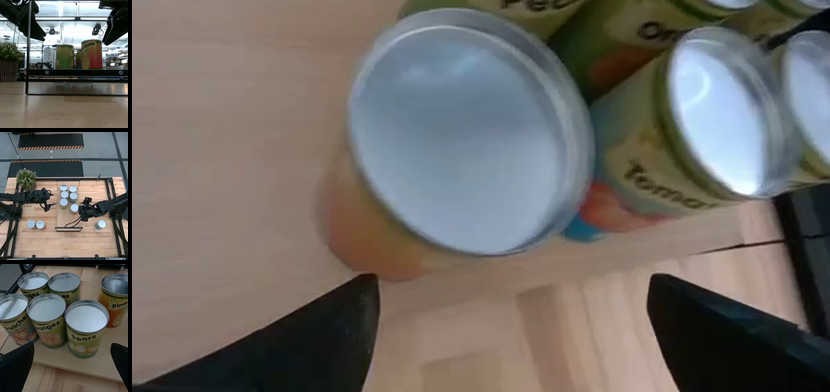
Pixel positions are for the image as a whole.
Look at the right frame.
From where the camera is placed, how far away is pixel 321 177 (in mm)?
189

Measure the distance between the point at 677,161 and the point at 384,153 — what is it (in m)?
0.103

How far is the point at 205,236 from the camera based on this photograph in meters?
0.164

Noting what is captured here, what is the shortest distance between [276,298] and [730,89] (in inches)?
7.49

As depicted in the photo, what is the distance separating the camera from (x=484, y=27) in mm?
124

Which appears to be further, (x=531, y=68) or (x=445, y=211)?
(x=531, y=68)

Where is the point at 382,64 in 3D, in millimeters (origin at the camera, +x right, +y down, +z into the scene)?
(-25, -33, 111)

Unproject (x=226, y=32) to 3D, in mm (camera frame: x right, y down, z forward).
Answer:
(-109, -70, 190)

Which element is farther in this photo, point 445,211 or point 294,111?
point 294,111

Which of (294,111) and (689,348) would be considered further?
(294,111)

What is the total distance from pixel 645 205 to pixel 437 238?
10.8cm

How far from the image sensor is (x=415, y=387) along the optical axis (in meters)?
0.225

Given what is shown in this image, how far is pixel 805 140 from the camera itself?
17.6cm

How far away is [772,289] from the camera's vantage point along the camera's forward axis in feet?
1.199

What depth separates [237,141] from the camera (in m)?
0.179

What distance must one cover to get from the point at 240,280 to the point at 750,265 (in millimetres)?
371

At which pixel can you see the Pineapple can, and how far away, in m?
(461, 144), 0.112 m

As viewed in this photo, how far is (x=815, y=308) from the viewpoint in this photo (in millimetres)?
373
